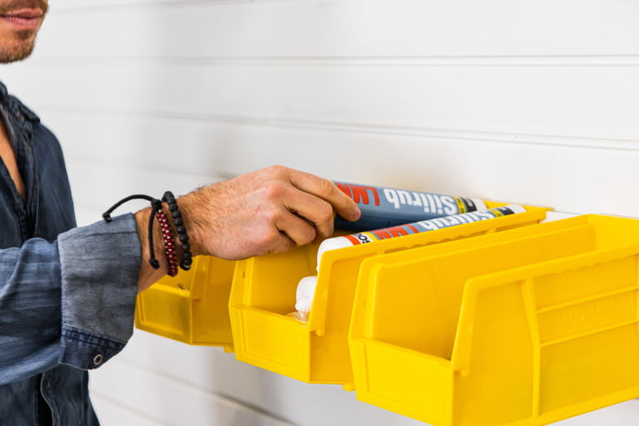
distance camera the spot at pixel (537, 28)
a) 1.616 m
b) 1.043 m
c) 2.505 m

b

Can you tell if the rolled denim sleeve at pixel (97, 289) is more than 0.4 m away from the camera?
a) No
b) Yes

b

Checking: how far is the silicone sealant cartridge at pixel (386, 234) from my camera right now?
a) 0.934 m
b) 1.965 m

a

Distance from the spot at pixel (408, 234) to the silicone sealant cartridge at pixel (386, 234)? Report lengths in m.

0.019 m.

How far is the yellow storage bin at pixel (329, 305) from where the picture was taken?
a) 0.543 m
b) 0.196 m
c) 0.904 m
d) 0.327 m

c

